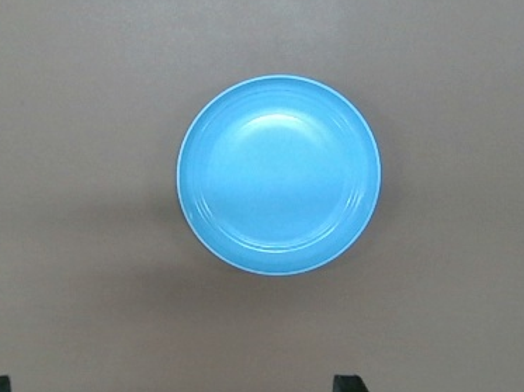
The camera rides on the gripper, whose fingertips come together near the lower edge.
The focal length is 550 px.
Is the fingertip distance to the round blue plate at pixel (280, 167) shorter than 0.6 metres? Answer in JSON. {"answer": true}
